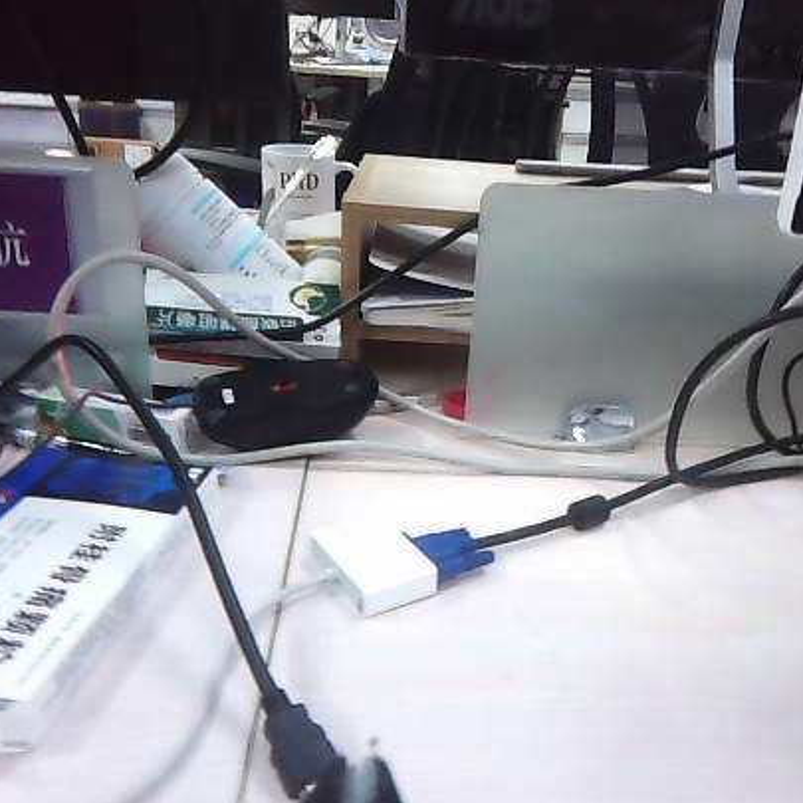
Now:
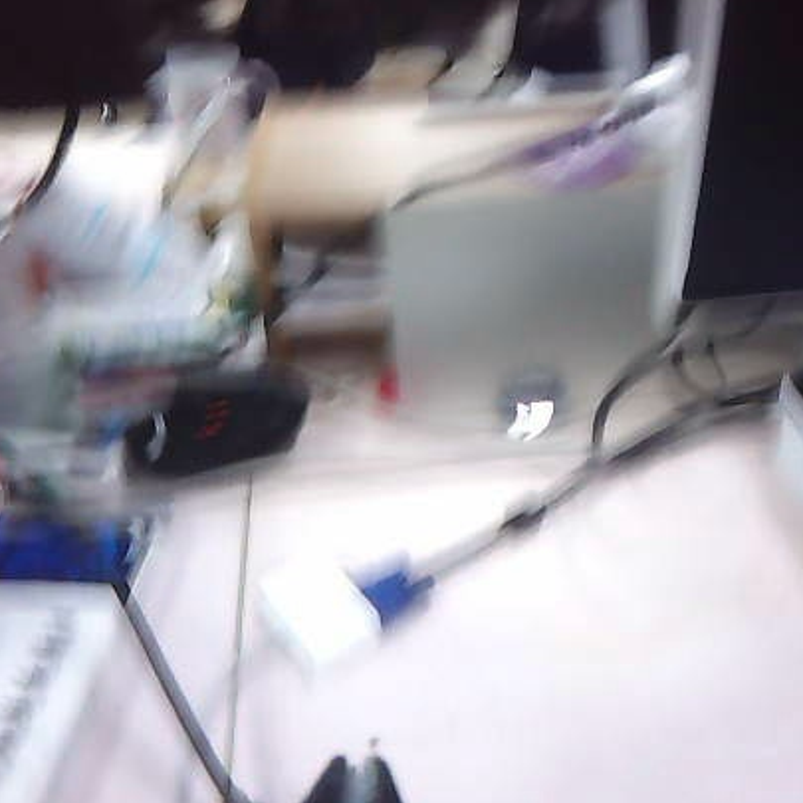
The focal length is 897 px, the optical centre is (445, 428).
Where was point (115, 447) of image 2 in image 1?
[181, 411]
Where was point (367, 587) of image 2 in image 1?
[427, 546]
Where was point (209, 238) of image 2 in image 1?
[297, 262]
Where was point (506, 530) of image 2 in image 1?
[570, 519]
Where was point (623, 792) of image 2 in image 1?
[695, 756]
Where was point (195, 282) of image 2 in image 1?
[282, 280]
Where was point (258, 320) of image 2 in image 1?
[337, 318]
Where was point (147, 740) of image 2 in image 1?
[179, 651]
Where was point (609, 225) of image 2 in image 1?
[697, 244]
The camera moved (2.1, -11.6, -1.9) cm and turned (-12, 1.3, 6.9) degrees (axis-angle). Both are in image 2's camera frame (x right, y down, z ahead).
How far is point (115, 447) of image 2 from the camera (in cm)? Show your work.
Match in image 1: (181, 411)
Lens distortion: small
With the camera's turn undone = (181, 411) rotated by (12, -1.3, -6.9) degrees = (141, 254)
Parallax in y = 254 - 447 = -193 px
Pixels from centre = 254 - 428 = -174 px
Depth = (focal length · move down - pixels from centre · move ahead) / parallax = (897 · (-11.6) - (-174) · (-1.9)) / (-193) = (-10405.2 - 330.6) / (-193) = -10735.8 / (-193) = 55.6 cm
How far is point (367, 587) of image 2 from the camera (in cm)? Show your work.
Match in image 1: (427, 546)
Lens distortion: small
With the camera's turn undone = (427, 546) rotated by (12, -1.3, -6.9) degrees = (410, 360)
Parallax in y = 360 - 587 = -227 px
Pixels from centre = 360 - 428 = -68 px
Depth = (focal length · move down - pixels from centre · move ahead) / parallax = (897 · (-11.6) - (-68) · (-1.9)) / (-227) = (-10405.2 - 129.2) / (-227) = -10534.4 / (-227) = 46.4 cm
